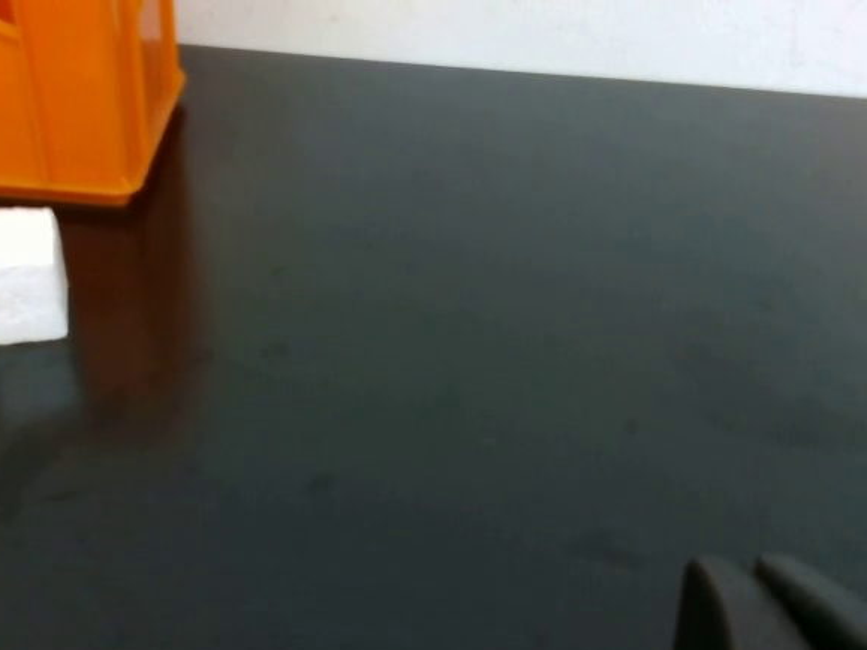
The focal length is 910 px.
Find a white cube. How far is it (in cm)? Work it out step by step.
Pixel: (15, 276)
Endpoints: (8, 209), (21, 341)
Apparent size = √((21 - 8)² + (341 - 209)²) = 133 px
True size ≈ 4.7 cm
Depth = focal length · true size / apparent size = 910 · 4.7 / 133 = 32.2 cm
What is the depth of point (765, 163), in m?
0.497
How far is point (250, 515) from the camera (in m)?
0.269
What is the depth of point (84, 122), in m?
0.367
